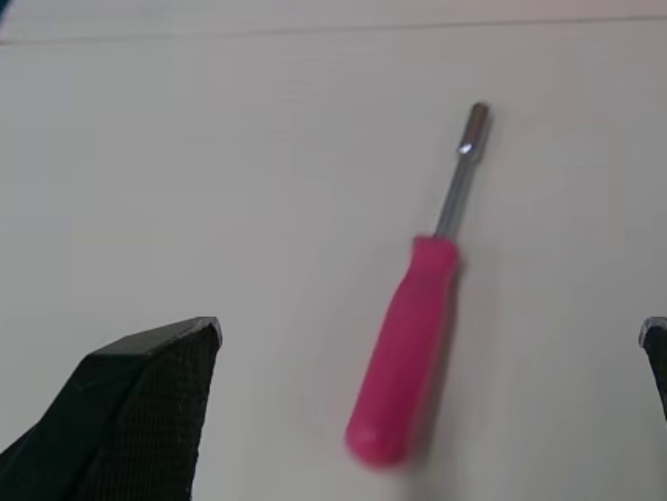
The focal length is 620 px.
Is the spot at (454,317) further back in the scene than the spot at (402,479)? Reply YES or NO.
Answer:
YES.
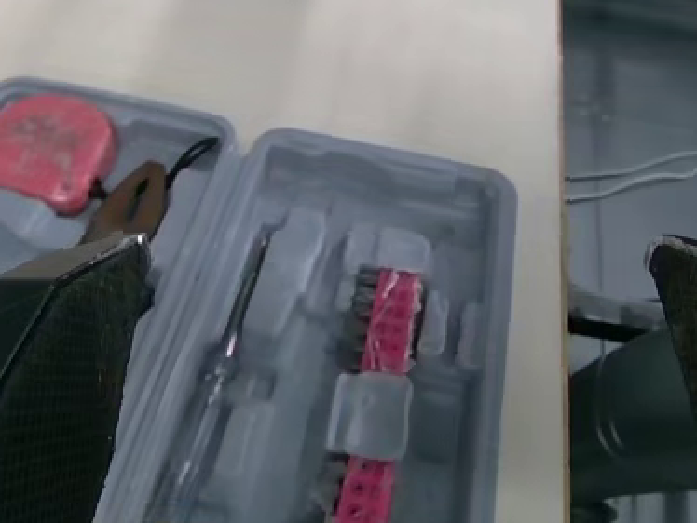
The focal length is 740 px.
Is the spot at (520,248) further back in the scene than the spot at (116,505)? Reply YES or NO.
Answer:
YES.
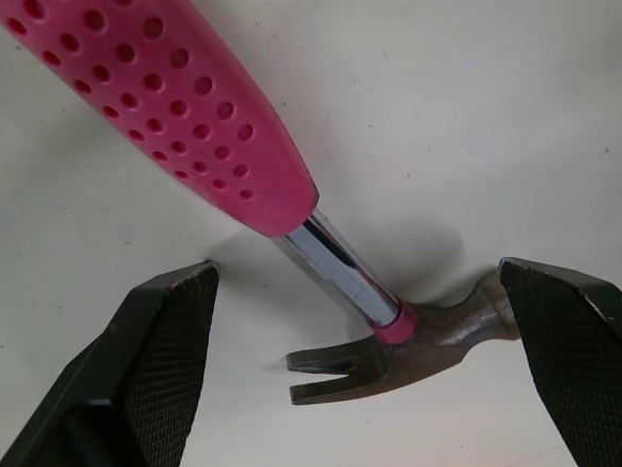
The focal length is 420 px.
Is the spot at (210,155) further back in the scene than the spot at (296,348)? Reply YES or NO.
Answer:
NO.
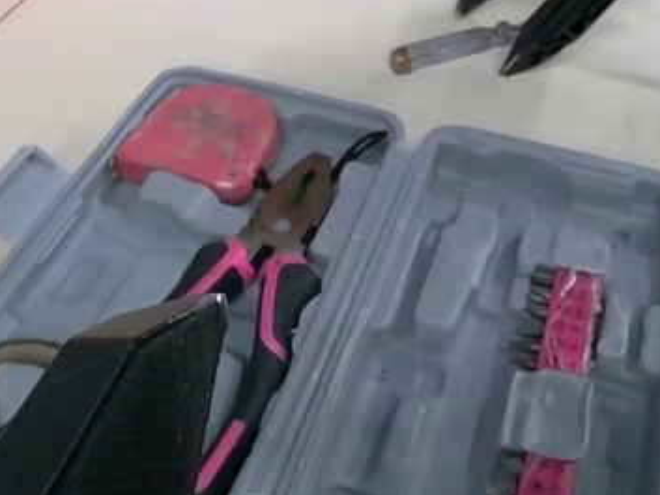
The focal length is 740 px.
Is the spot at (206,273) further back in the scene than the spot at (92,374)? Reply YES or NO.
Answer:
YES.
